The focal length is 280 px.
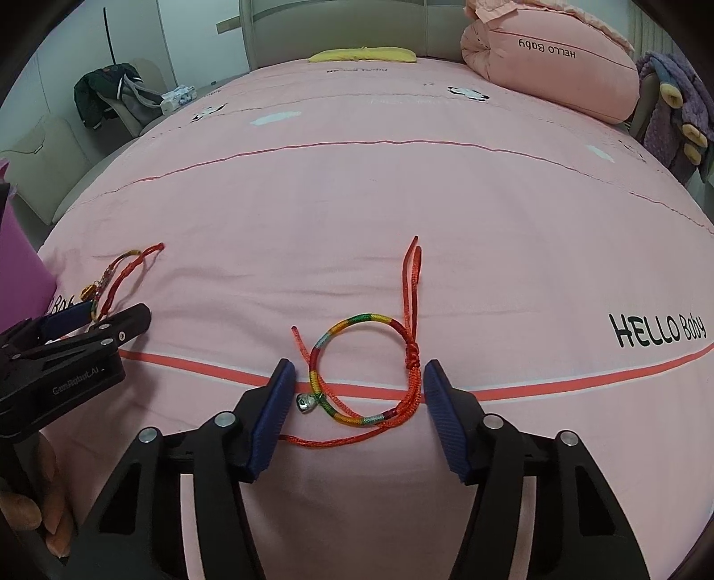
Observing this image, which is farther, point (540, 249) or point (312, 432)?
point (540, 249)

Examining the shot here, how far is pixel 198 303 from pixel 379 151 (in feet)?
0.673

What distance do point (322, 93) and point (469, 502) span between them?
23.71 inches

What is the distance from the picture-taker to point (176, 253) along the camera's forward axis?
16.5cm

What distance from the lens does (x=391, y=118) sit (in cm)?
29.6

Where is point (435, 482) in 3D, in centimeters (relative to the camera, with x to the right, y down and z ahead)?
(2.9, 6.7, 8.5)

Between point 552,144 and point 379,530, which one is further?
point 552,144

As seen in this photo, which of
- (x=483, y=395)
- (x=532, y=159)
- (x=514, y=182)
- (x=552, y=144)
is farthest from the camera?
(x=552, y=144)

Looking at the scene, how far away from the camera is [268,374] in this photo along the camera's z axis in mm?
113

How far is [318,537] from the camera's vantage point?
0.074 m

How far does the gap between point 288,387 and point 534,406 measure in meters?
0.106

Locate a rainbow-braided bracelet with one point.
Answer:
[366, 370]

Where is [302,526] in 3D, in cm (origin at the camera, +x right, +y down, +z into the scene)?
(-2.1, 8.4, 7.7)

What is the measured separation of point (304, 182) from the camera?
20.4 cm

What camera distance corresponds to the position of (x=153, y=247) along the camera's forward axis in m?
0.170

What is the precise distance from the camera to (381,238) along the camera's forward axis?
15.9 cm

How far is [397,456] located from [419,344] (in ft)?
0.163

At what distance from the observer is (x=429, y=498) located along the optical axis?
8.2cm

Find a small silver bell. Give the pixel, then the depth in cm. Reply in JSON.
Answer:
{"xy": [305, 403], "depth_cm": 10.6}
